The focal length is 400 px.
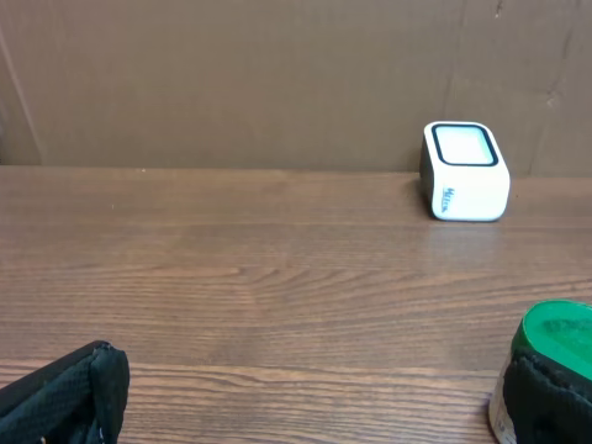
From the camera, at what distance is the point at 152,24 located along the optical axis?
57.1 centimetres

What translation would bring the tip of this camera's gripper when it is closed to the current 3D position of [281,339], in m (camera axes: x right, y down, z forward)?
(-0.014, 0.062, 0.231)

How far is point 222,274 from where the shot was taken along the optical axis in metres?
0.403

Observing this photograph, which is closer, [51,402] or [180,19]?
[51,402]

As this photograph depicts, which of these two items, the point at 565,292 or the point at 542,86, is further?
the point at 542,86

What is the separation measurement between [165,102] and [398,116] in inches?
14.07

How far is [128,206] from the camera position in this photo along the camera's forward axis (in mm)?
530

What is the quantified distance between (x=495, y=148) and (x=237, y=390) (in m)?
0.415

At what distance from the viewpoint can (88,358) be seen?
86mm

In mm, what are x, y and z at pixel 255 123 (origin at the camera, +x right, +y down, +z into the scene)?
(-62, -152, 626)

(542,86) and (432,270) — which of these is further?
(542,86)

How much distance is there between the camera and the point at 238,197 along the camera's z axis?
548mm

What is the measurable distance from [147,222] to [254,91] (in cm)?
25.3

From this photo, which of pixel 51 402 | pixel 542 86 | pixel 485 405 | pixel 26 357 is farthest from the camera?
pixel 542 86

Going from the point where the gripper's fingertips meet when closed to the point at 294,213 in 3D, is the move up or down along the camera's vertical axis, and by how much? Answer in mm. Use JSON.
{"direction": "up", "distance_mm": 44}

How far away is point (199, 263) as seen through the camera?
418 millimetres

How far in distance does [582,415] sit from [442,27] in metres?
0.562

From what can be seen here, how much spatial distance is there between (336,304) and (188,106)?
417 millimetres

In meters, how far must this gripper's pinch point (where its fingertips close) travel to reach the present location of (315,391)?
0.208

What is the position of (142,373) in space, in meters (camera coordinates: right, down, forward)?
(-0.114, 0.112, 0.300)

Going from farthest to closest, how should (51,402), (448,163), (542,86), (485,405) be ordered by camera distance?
(542,86) → (448,163) → (485,405) → (51,402)

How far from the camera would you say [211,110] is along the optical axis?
0.623 metres

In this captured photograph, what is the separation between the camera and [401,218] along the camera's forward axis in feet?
1.624

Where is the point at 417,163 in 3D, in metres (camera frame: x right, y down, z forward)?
(0.192, -0.093, 0.628)

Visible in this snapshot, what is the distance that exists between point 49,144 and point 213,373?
0.580m

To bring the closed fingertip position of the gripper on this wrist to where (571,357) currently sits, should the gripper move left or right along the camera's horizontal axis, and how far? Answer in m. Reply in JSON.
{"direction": "right", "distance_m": 0.141}

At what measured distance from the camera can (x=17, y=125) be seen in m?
0.678
